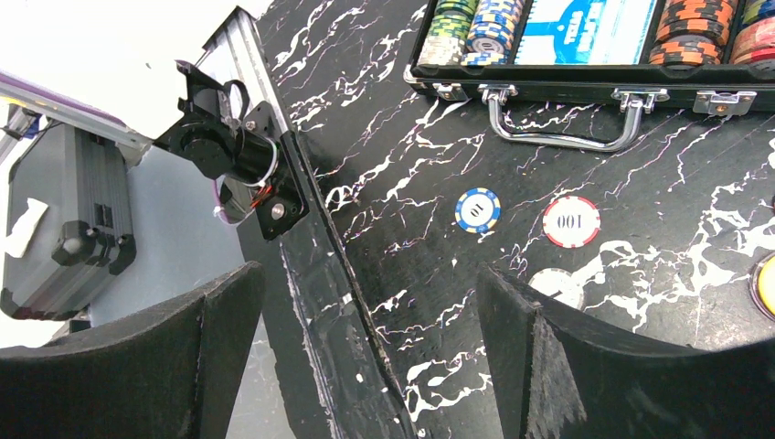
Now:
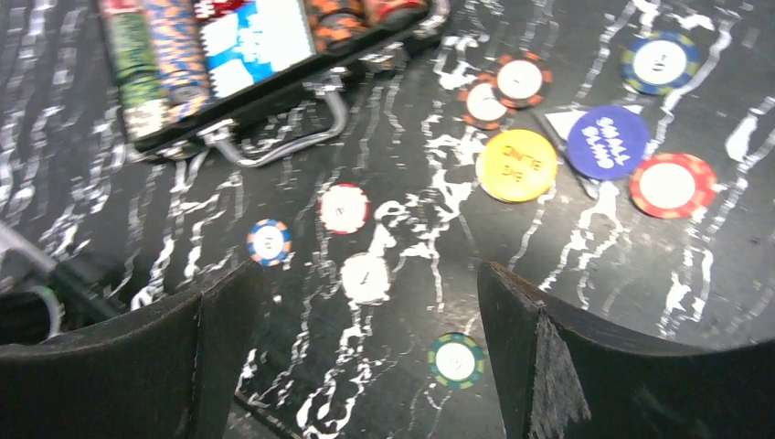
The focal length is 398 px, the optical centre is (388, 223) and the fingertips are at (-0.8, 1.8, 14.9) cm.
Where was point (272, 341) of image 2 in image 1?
[427, 294]
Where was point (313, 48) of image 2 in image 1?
[639, 58]
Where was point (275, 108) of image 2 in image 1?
[556, 97]
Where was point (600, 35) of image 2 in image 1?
out of view
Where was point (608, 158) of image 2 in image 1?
out of view
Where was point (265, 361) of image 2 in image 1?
[410, 306]
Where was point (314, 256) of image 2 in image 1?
[515, 247]
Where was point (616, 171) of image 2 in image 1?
out of view
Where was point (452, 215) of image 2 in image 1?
[689, 293]
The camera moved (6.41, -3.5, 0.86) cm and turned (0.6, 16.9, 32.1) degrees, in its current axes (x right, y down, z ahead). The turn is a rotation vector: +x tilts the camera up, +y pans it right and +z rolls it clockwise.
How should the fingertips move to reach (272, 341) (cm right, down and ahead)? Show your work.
Same point in image 1: (427, 294)
Lens distortion: small
With the camera's turn undone = (427, 294) rotated by (-0.6, -16.9, -32.1) degrees = (348, 299)
Shift in x = 348 - 272 = 76 px
Pixels from centre = 348 - 388 = -40 px
Depth = (focal length * move right - pixels from centre * move ahead) / shift = (398 * 6.41 - (-40) * 0.86) / 76 = (2551.18 - (-34.4)) / 76 = 2585.58 / 76 = 34.0 cm
Right of the camera = (x - centre x) * depth / focal length = (272 - 388) * 34.0 / 398 = -9.9 cm
Down from the camera = (y - centre y) * depth / focal length = (341 - 223) * 34.0 / 398 = 10.1 cm
Offset = (right, down, depth) - fingertips = (-9.9, 10.1, 34.0) - (-0.8, 1.8, 14.9) = (-9.1, 8.3, 19.1) cm
Would closing now pinch that exact spot? no
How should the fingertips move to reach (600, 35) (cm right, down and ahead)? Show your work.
Same point in image 1: out of view, so can't triangulate
Depth by eye: about 26.0 cm
Right of the camera: about 14.1 cm
Down from the camera: about -12.5 cm
Offset = (right, down, depth) - fingertips = (14.1, -12.5, 26.0) - (-0.8, 1.8, 14.9) = (14.9, -14.3, 11.1) cm
Would closing now pinch that exact spot? no
